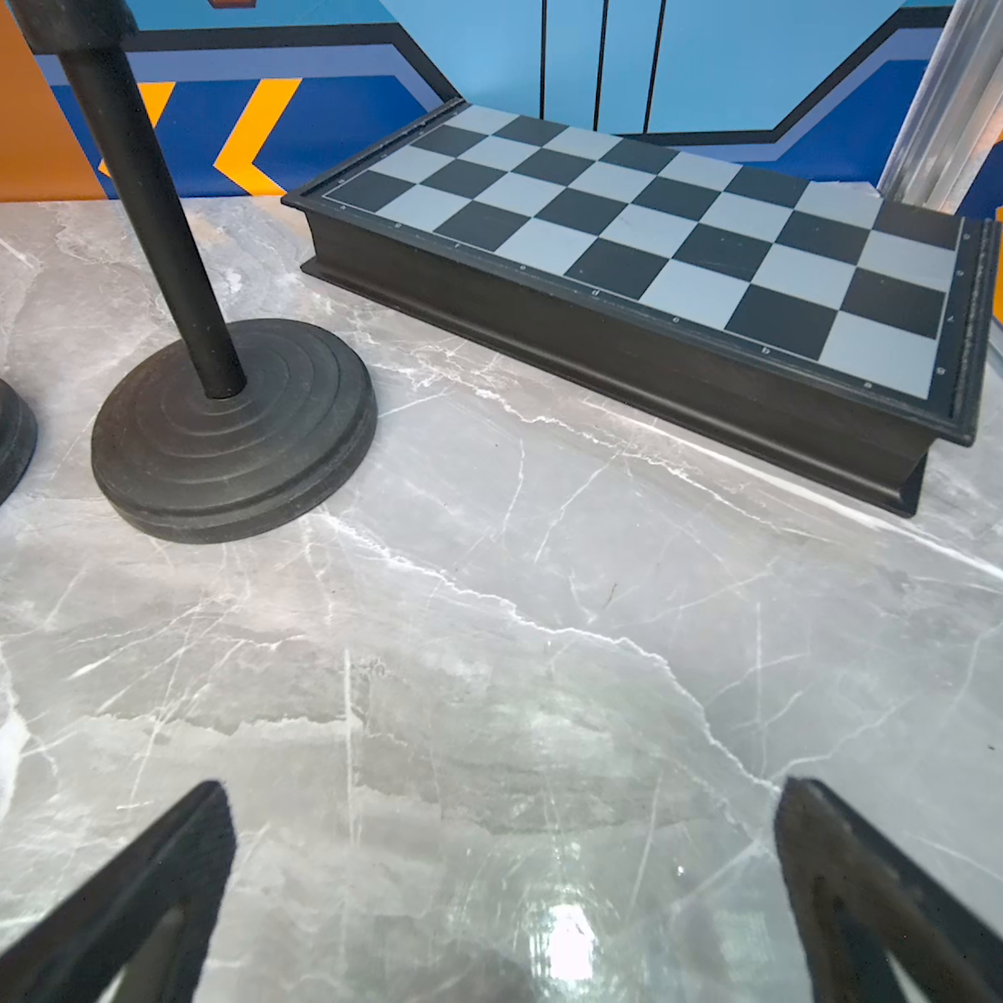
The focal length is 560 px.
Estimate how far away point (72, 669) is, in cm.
18.2
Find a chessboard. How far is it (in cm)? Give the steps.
Pixel: (751, 283)
Edges: (306, 185), (979, 377)
Size in the image = √((979 − 306)² + (377 − 185)²) = 700 px
Physical size ≈ 31.6 cm
Depth = focal length × physical size ÷ size in the image = 560 × 31.6 ÷ 700 = 25.3 cm
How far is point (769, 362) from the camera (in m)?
0.208
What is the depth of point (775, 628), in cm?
18.6
